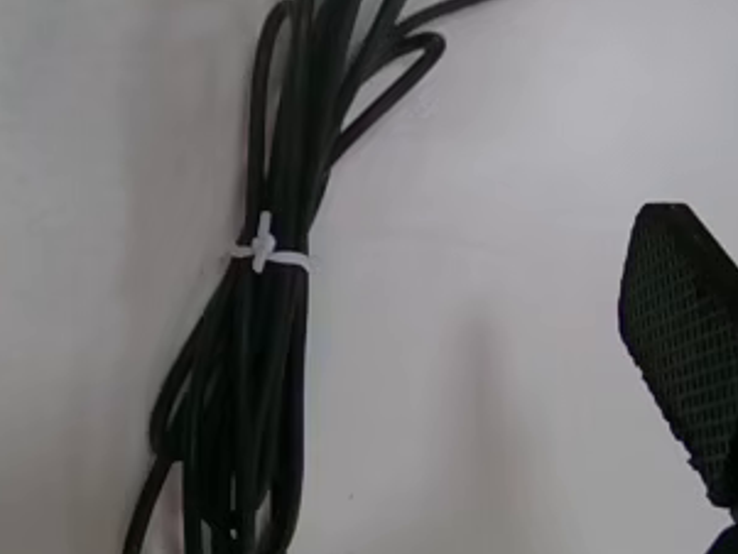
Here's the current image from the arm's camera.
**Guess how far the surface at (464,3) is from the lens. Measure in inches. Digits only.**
8

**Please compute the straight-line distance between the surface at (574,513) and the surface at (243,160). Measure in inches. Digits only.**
4

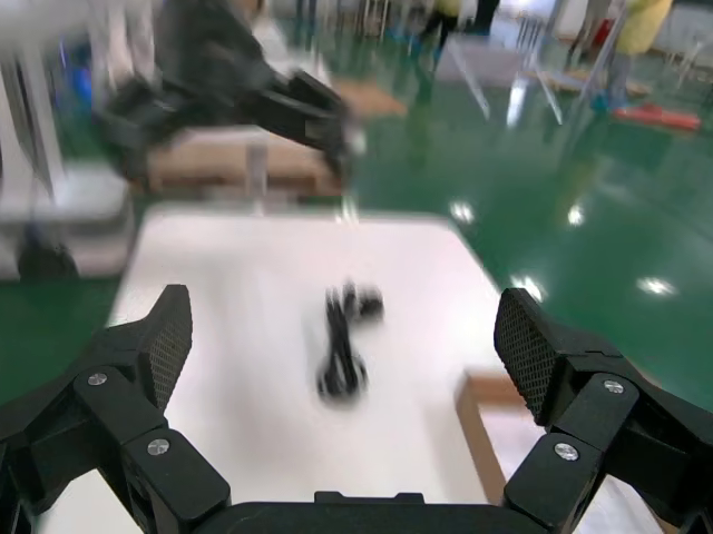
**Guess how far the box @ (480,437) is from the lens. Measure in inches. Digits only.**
20

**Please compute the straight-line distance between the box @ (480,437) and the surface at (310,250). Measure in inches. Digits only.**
15

